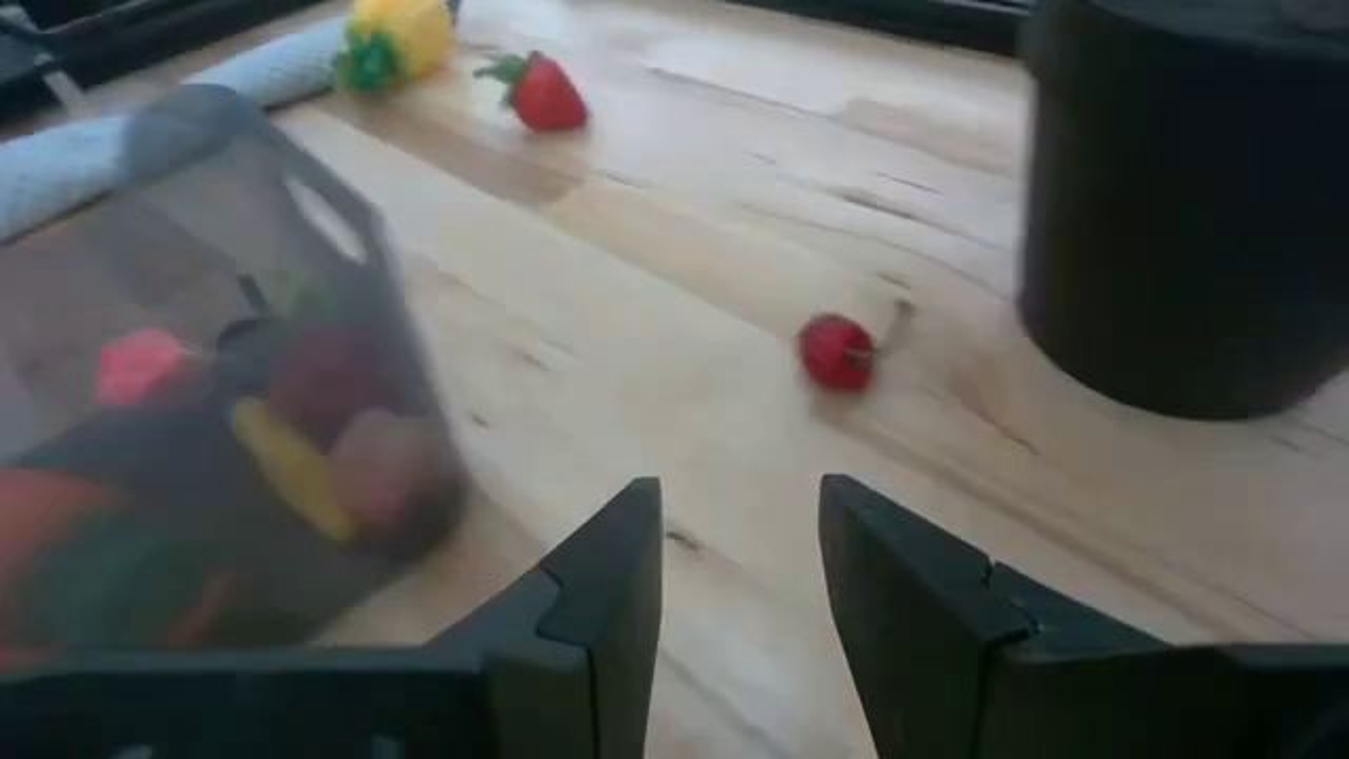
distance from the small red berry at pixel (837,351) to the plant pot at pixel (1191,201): 3 in
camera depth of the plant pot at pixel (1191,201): 5 in
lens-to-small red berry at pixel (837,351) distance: 8 in
